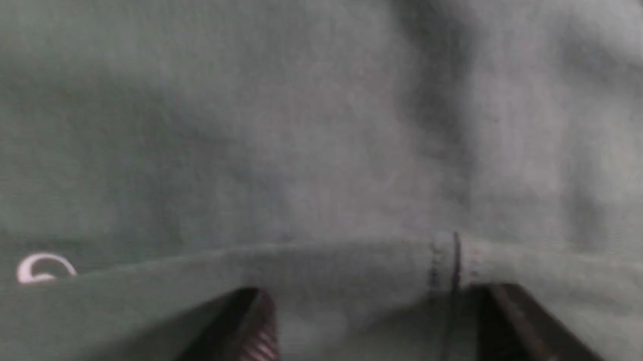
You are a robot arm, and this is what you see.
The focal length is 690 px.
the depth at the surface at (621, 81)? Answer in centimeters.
roughly 12.5 cm
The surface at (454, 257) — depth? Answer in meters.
roughly 0.126 m
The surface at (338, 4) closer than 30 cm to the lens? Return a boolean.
true
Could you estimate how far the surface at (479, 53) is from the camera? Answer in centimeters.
roughly 12.0 cm
